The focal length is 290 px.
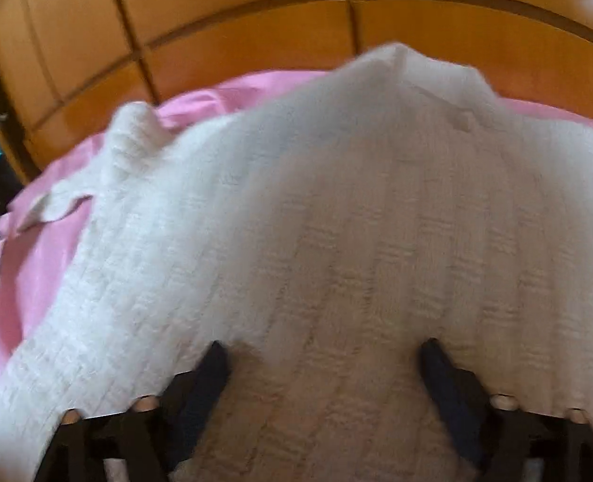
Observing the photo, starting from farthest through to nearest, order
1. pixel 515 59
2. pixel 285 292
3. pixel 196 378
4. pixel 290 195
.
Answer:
pixel 515 59 > pixel 290 195 > pixel 285 292 > pixel 196 378

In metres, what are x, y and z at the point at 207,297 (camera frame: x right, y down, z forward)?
(-0.041, 0.025, 0.129)

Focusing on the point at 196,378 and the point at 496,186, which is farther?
the point at 496,186

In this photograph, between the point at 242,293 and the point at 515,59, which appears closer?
the point at 242,293

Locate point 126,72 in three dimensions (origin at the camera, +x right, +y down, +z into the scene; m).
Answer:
(-0.347, -0.345, 0.439)

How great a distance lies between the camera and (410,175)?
146mm

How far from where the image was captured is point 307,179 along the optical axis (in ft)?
0.505

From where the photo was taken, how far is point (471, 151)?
0.153 m

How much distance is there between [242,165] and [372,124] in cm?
8.5

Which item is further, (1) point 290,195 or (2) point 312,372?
(1) point 290,195

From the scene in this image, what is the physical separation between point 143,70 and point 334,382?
596 millimetres

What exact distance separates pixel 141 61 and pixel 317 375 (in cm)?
59.0

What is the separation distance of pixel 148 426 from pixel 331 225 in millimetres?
111

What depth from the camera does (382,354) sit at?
3.87 inches

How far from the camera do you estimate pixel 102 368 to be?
11.8cm

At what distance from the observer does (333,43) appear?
0.321 metres

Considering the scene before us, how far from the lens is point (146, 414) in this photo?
62 millimetres

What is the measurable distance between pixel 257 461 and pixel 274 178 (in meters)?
0.136

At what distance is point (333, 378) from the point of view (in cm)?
9.7

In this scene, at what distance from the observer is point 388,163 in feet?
0.502

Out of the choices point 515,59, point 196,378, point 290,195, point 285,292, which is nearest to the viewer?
point 196,378

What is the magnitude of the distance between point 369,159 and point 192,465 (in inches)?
6.74

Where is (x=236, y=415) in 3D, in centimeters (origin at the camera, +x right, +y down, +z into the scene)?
(-2.4, 6.4, 9.3)
